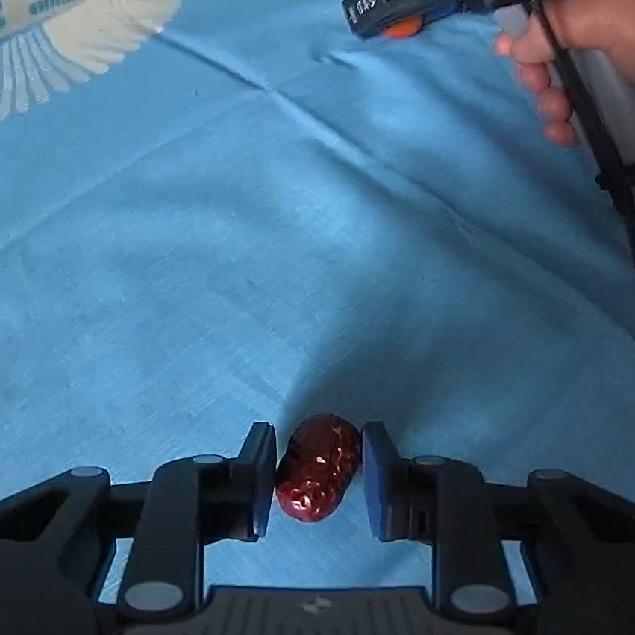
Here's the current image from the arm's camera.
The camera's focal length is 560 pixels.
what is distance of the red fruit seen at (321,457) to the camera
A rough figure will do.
around 14 centimeters
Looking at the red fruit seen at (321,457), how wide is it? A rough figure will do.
around 2 centimeters
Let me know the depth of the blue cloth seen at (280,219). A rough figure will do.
around 23 centimeters
